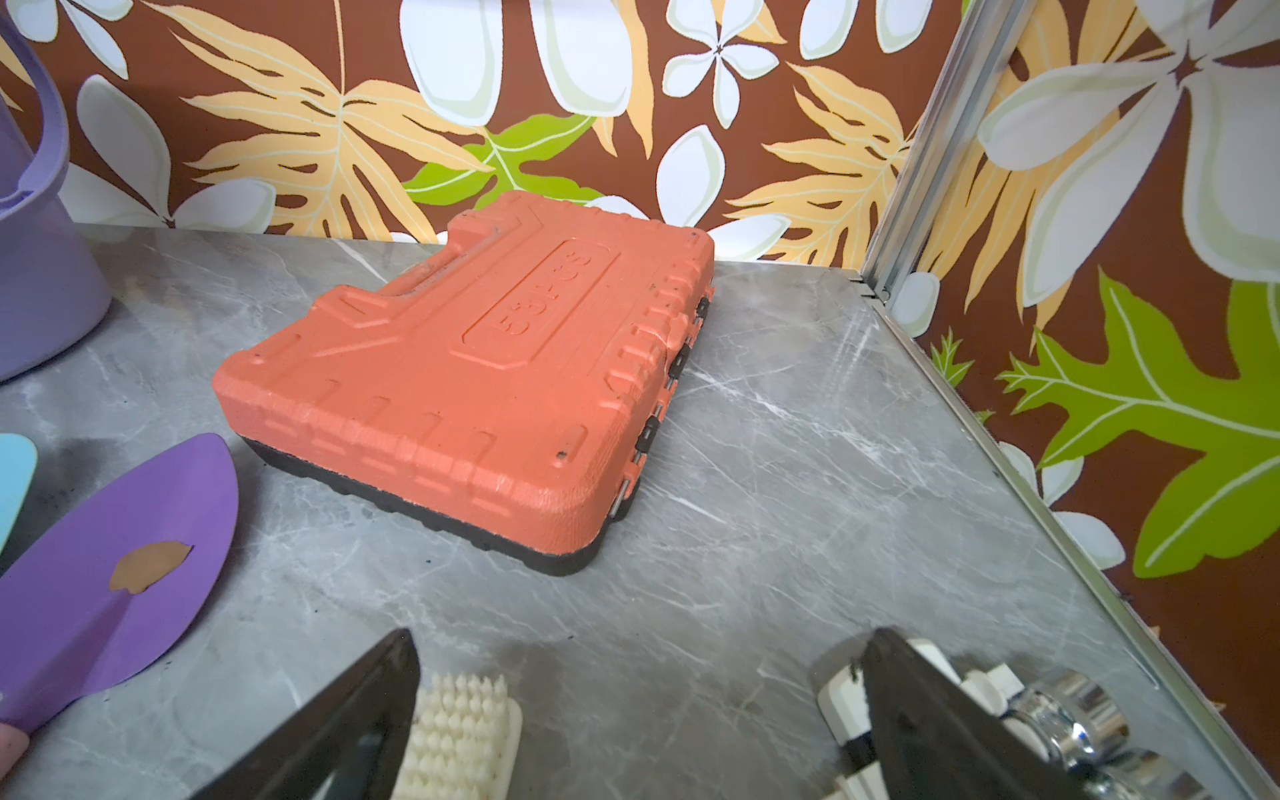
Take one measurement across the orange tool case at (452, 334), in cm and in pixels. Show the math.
Physical size ~ 19.3 cm
Opposite edges: (333, 288), (664, 418)
Apparent size = sqrt((664 - 333)**2 + (418 - 288)**2) = 356 px
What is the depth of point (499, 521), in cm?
17.8
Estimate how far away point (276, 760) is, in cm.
6.4
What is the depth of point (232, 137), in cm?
39.9
